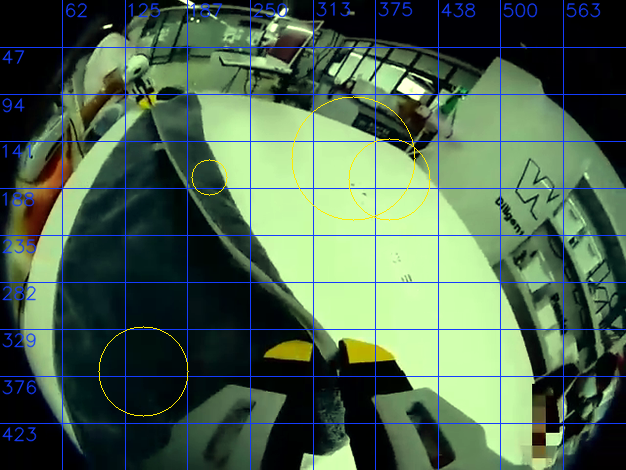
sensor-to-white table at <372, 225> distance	367 millimetres
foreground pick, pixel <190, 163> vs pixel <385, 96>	Pixel <190, 163>
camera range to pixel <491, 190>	1758 millimetres
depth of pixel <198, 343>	126 millimetres
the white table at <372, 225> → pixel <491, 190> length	2377 millimetres
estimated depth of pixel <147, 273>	133 millimetres
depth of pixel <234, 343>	141 millimetres
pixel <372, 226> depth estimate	366 millimetres
